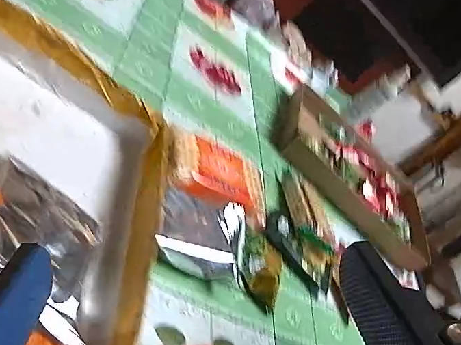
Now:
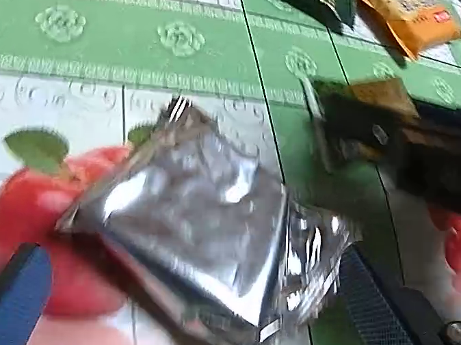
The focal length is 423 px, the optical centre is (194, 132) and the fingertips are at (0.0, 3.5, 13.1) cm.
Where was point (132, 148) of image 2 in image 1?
out of view
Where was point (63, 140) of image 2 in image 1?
[183, 337]
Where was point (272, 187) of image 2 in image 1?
out of view
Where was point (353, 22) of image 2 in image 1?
[326, 293]
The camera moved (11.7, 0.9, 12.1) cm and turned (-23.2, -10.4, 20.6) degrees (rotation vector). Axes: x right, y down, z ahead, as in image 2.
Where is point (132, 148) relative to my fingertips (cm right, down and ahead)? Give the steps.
In image 1: out of view, so can't triangulate
Estimated depth ≈ 16.1 cm
Right of the camera = (x - centre x) * depth / focal length = (132 - 194) * 16.1 / 423 = -2.4 cm
Down from the camera = (y - centre y) * depth / focal length = (148 - 132) * 16.1 / 423 = 0.6 cm
Offset = (right, down, depth) - fingertips = (-2.4, 0.6, 16.1) - (0.0, 3.5, 13.1) = (-2.4, -2.9, 3.0) cm
Between the fingers? no
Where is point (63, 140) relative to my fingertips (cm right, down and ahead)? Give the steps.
In image 1: (183, 337)
Lens distortion: large, but it has little effect on this depth
Corrected for the turn = (183, 337) rotated by (23.2, 10.4, -20.6) degrees = (295, 135)
Shift in x = 295 - 63 = 232 px
Pixels from centre = 295 - 194 = 101 px
Depth = (focal length * move right - pixels from centre * move ahead) / shift = (423 * 11.7 - 101 * 12.1) / 232 = (4949.1 - 1222.1) / 232 = 3727 / 232 = 16.1 cm
Right of the camera = (x - centre x) * depth / focal length = (63 - 194) * 16.1 / 423 = -5.0 cm
Down from the camera = (y - centre y) * depth / focal length = (140 - 132) * 16.1 / 423 = 0.3 cm
Offset = (right, down, depth) - fingertips = (-5.0, 0.3, 16.1) - (0.0, 3.5, 13.1) = (-5.0, -3.2, 3.0) cm
Between the fingers? no
